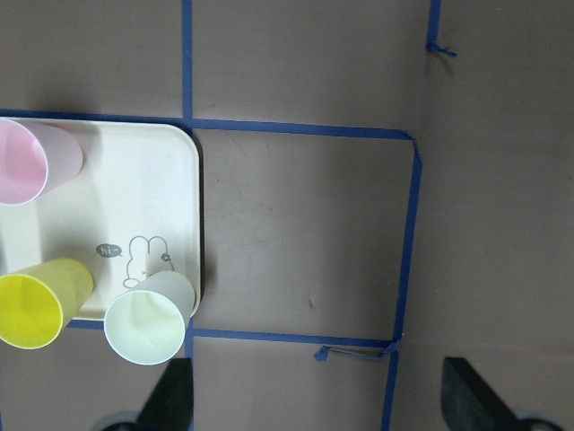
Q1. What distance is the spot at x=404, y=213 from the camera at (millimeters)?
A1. 447

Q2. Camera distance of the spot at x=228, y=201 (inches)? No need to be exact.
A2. 18

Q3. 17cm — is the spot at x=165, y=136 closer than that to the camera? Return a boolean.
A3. false

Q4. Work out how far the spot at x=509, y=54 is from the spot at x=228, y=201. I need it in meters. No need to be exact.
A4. 0.32

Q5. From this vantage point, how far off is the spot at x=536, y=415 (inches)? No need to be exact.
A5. 20

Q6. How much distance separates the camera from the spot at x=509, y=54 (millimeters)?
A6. 408

